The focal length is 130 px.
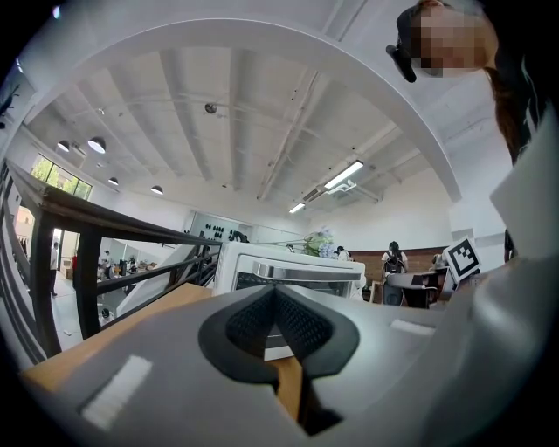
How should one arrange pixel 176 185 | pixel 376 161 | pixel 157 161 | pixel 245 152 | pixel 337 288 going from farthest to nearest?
pixel 176 185 > pixel 157 161 > pixel 245 152 > pixel 376 161 > pixel 337 288

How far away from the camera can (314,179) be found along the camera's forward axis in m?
4.131

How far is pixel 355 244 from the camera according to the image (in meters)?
3.761

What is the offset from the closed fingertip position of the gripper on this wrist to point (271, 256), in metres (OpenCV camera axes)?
(-0.016, 0.015, 0.140)

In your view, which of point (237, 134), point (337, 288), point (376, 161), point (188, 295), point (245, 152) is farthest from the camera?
point (245, 152)

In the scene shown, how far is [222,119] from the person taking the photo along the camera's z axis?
2.432m

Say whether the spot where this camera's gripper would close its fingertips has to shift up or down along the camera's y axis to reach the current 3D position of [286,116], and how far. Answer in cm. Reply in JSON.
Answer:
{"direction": "up", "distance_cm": 206.9}

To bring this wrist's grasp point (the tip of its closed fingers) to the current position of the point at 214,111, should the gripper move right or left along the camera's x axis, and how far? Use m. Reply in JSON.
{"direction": "left", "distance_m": 0.990}

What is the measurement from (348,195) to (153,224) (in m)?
4.746

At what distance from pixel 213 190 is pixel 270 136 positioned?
399.3 centimetres

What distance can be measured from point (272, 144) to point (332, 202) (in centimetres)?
311.7

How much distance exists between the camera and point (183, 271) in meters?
3.947

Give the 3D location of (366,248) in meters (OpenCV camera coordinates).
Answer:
(2.639, 0.796, 3.352)

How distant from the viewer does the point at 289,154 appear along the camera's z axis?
332.0cm

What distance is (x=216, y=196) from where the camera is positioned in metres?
5.753

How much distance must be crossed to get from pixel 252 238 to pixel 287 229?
5.767ft

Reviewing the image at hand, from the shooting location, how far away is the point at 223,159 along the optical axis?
423.8 centimetres

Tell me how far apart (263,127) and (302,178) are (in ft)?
6.842

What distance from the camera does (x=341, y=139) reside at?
2424mm

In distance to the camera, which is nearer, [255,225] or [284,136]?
[284,136]

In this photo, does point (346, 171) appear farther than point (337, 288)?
Yes

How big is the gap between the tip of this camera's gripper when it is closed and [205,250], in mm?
1642

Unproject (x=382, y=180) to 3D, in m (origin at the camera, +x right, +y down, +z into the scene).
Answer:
(2.861, -1.097, 2.898)

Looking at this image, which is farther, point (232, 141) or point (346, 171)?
point (232, 141)

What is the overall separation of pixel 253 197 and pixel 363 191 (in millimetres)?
4668

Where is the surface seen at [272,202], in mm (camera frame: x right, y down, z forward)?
(-167, -894, 6449)

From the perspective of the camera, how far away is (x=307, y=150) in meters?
3.030
